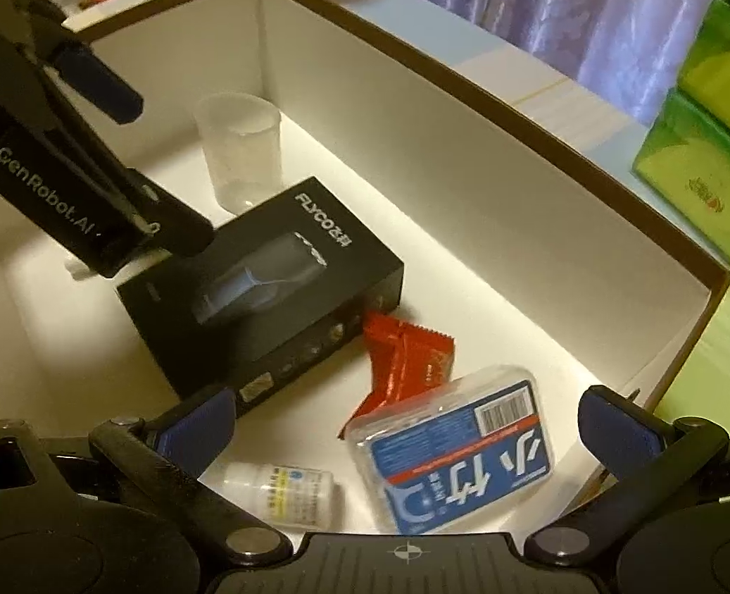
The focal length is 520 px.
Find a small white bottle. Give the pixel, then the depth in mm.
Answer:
(282,491), 210 mm

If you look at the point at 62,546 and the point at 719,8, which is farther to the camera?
the point at 719,8

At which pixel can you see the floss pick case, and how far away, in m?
[457, 449], 0.209 m

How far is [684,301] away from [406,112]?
0.172 m

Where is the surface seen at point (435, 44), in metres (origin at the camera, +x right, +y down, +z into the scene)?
(0.062, -0.231, 0.443)

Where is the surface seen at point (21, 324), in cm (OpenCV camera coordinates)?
(-20.3, 1.9, 26.4)

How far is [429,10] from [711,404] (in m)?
0.446

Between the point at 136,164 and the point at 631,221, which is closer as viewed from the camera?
the point at 631,221

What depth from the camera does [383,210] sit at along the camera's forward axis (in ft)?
1.076

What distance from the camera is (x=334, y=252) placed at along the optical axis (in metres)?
0.257

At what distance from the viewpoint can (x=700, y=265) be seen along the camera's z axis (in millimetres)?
182

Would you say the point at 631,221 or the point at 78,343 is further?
the point at 78,343

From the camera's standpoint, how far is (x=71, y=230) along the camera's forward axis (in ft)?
0.401

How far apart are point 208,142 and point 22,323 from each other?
158 millimetres

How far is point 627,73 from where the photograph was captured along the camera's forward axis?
89.7 cm

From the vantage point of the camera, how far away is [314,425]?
9.94 inches

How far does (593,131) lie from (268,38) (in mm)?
265

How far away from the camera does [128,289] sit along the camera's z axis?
0.238 metres

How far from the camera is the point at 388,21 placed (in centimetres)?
46.5
